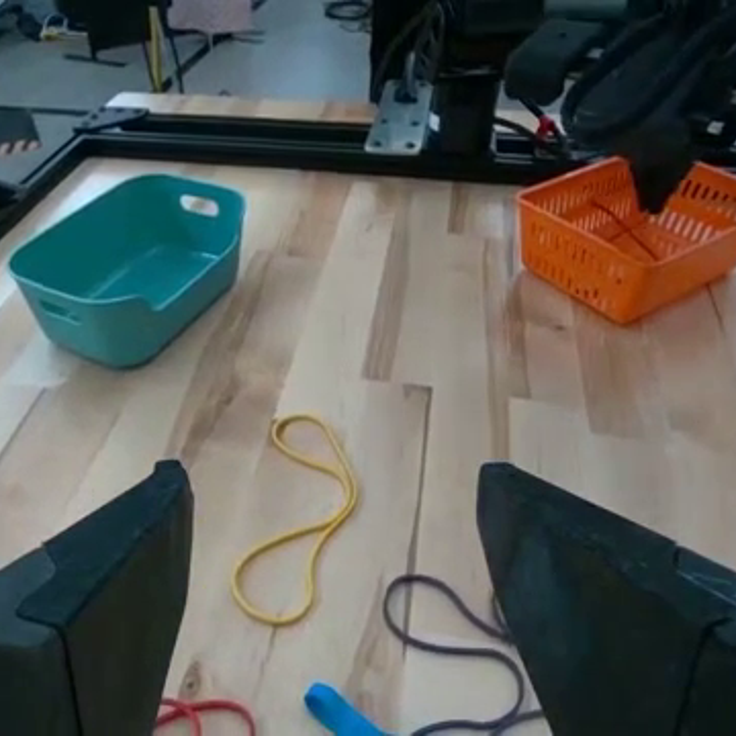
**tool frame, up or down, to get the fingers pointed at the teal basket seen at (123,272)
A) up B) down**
B)

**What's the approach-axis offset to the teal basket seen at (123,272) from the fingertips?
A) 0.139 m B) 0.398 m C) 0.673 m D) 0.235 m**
B)

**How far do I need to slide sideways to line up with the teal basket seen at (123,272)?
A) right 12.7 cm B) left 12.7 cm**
B)

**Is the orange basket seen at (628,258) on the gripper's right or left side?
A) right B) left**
A)

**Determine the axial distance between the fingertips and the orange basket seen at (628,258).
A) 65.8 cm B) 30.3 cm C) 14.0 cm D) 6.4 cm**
B)

